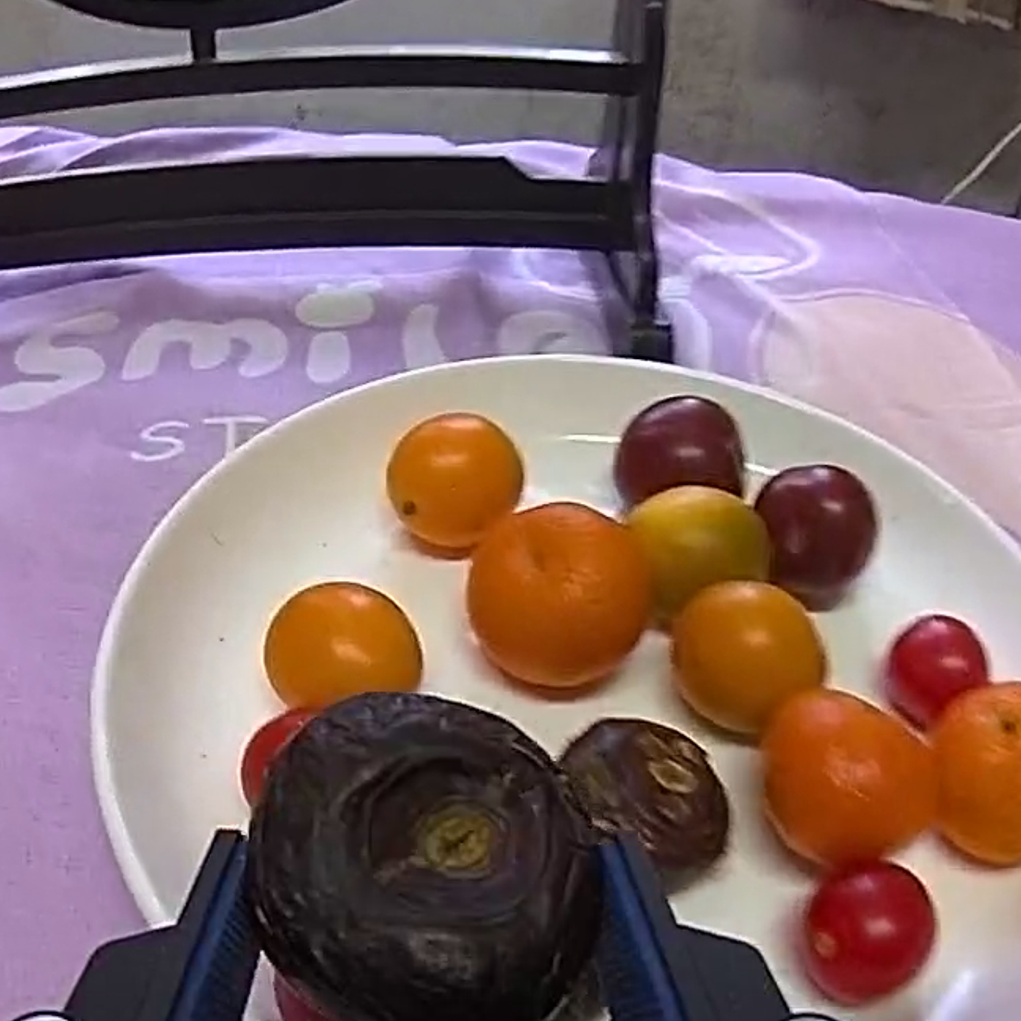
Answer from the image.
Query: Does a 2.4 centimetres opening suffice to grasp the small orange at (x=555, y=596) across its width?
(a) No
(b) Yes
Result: a
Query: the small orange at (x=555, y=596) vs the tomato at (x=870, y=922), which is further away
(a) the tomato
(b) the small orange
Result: b
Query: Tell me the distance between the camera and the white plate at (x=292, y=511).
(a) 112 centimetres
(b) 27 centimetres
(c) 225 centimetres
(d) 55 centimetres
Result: b
